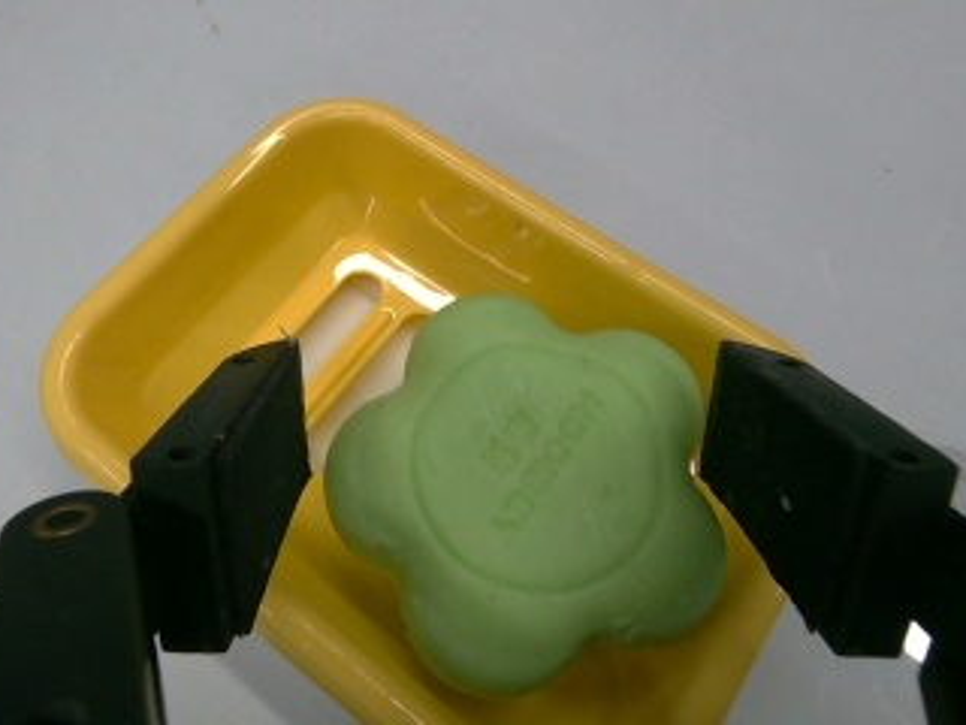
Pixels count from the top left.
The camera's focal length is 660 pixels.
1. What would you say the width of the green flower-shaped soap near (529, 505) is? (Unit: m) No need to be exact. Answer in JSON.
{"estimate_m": 0.05}
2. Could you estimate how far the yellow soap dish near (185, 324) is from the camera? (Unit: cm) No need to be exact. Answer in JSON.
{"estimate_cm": 14}
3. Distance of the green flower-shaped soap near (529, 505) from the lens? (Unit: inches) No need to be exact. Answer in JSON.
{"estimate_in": 4}
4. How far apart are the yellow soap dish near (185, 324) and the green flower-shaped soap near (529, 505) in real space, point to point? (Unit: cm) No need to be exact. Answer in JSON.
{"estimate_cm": 8}
